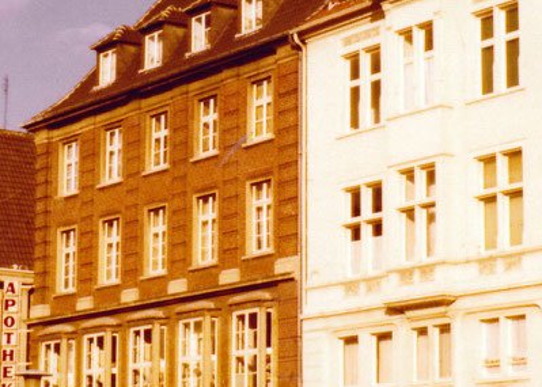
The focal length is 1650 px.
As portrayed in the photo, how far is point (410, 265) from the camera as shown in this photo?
41785 mm

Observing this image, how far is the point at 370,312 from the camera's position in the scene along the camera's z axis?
43.2 meters

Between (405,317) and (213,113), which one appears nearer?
(405,317)

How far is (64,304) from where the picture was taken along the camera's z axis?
56095 millimetres

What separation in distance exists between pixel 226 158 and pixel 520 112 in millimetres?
12312

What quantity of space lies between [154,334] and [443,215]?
45.1 ft

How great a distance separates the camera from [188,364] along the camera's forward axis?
164ft

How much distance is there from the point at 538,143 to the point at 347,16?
8.22 metres

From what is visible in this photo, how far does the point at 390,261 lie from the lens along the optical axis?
42.5 meters

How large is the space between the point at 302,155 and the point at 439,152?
20.5ft

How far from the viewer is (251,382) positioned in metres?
47.5

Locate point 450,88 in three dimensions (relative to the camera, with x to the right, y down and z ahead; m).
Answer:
(4.49, -2.62, 41.36)

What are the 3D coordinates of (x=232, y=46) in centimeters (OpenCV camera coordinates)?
(-117, -450, 5052)

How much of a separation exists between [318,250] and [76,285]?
13.0 m

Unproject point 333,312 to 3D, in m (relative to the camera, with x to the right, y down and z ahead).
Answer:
(1.68, 3.22, 44.46)

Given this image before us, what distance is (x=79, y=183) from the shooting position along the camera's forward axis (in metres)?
56.4

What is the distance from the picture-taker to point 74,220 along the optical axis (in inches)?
2212

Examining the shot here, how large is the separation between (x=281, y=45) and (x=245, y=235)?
5.67 m

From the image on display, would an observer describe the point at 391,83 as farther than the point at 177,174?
No

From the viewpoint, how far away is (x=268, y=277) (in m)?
47.1

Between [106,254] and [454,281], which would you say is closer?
[454,281]
